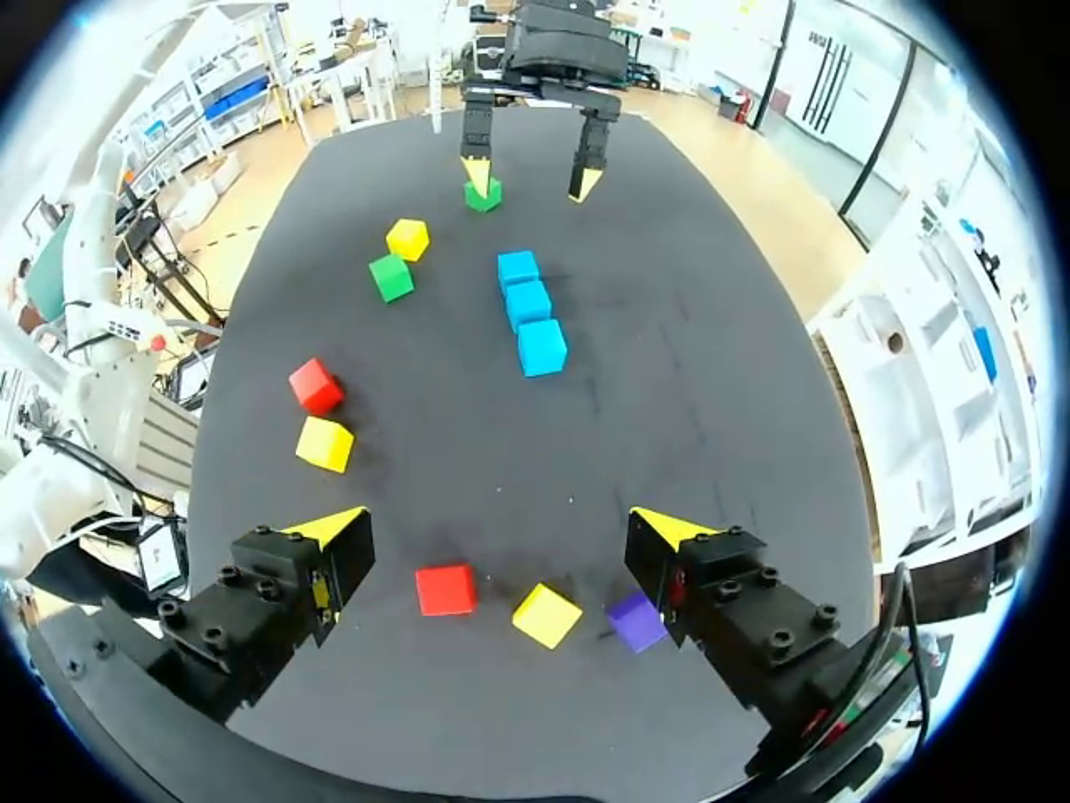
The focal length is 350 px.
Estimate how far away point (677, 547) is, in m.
0.069
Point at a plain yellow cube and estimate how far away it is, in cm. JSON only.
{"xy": [407, 241], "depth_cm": 31.1}
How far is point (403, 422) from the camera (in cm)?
26.0
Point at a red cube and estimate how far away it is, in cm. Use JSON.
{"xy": [443, 586], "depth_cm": 18.2}
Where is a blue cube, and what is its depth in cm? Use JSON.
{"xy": [540, 342], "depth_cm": 25.6}
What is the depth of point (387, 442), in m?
0.253
